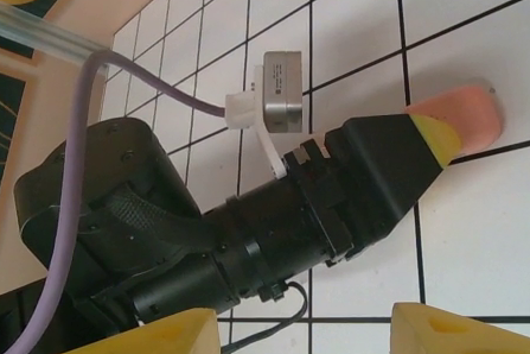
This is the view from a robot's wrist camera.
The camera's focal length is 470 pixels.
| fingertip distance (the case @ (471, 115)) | 9 in |
